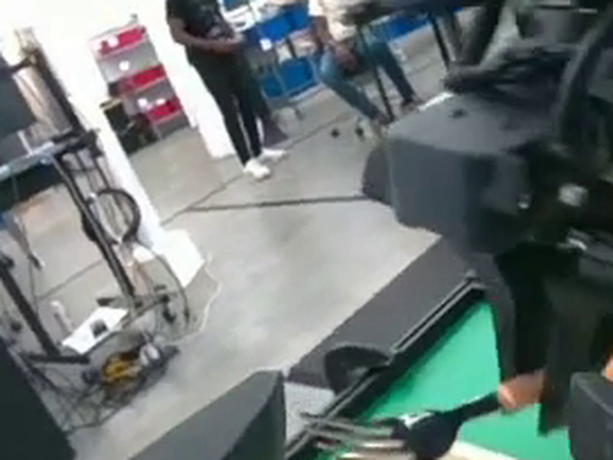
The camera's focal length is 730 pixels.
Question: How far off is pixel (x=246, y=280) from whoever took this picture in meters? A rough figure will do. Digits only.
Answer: 3.7

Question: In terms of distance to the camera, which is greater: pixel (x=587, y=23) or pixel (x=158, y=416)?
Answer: pixel (x=158, y=416)

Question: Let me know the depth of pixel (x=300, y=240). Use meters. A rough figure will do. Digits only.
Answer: 3.9

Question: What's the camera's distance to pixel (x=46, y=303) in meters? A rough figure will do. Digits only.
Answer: 3.6

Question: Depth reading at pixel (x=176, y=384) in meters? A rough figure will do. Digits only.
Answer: 2.9

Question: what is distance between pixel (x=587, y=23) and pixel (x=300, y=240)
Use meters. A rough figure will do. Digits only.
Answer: 3.7

